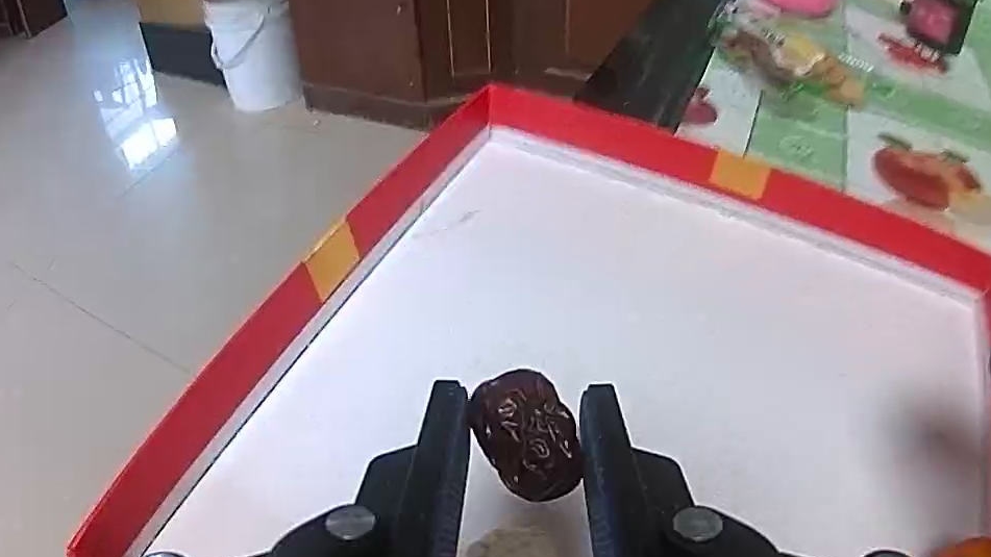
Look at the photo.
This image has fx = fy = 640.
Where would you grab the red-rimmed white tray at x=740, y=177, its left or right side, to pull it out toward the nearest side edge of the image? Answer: right
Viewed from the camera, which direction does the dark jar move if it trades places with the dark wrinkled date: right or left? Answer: left
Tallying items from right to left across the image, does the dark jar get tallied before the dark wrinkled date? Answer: yes
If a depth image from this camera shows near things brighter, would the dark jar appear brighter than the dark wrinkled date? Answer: no
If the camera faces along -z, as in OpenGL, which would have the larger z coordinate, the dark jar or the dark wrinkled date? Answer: the dark wrinkled date
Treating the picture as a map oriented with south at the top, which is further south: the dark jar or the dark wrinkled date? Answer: the dark jar
